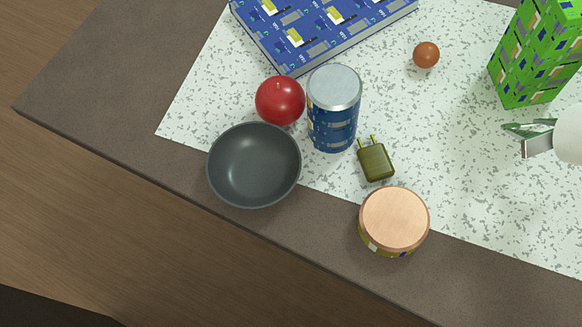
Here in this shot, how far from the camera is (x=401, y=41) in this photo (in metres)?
0.725

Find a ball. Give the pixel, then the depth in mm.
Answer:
[426, 54], 671 mm

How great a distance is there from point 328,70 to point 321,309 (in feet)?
2.990

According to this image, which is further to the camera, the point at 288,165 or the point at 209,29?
the point at 209,29

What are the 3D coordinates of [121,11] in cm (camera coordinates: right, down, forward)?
(-27.6, -24.8, 78.0)

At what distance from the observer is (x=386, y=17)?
28.19 inches

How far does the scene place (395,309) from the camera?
1.307 metres

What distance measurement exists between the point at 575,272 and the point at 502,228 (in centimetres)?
9.4

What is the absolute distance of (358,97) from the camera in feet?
1.804

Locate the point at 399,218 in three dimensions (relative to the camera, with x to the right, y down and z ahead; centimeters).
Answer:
(13.1, 6.6, 57.6)

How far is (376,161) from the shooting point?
0.627 m

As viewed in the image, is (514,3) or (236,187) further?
(514,3)

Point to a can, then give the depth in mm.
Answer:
(333, 107), 545 mm

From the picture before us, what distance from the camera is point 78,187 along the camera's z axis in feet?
4.947

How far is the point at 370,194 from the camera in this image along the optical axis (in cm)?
59.1

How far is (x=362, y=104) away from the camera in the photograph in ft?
2.243

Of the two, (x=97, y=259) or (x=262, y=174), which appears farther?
(x=97, y=259)

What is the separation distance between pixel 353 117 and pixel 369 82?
0.464 feet

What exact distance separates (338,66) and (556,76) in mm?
282

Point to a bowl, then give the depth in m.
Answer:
[253,165], 0.649 m
